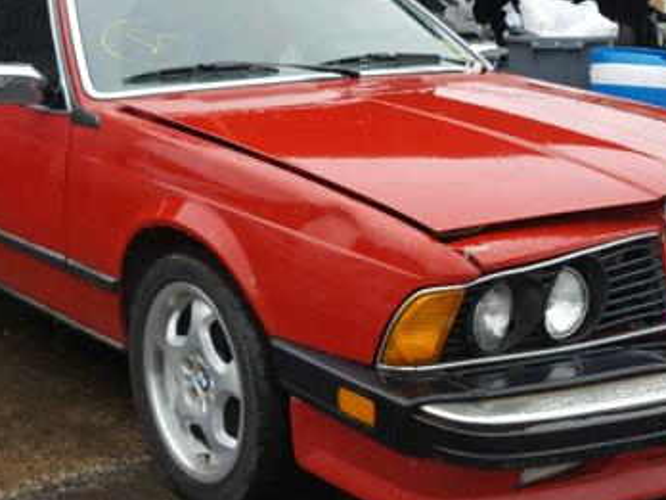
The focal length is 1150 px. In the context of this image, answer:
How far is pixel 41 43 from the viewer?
3559 mm

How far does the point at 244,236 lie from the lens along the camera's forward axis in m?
2.67

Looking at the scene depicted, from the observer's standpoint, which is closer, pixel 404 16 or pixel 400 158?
pixel 400 158

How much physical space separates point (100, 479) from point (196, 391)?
479 millimetres

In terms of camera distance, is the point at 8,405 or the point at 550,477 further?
the point at 8,405

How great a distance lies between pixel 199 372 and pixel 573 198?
42.5 inches

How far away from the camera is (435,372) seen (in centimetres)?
235

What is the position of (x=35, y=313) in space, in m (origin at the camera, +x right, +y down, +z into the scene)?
(-1.20, 0.25, 4.69)

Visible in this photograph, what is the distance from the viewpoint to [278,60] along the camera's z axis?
360cm

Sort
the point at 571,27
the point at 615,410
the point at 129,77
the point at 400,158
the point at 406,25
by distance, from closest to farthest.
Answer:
the point at 615,410 < the point at 400,158 < the point at 129,77 < the point at 406,25 < the point at 571,27

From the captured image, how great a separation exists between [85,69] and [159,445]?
1106 mm

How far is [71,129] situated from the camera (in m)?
3.31

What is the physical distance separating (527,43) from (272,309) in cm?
342

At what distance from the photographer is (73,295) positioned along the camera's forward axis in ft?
11.3

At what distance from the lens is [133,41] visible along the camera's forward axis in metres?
3.48

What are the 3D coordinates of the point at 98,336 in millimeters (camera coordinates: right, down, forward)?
(-691, 253, 3422)

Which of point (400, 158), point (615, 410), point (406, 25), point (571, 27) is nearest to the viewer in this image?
point (615, 410)

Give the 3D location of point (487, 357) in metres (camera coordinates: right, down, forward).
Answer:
(0.32, 0.22, 2.39)

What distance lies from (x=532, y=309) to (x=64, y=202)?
155cm

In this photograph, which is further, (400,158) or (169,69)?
(169,69)

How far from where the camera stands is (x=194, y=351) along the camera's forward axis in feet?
9.73

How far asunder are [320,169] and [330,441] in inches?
24.0

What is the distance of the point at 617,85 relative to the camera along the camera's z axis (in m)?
4.93
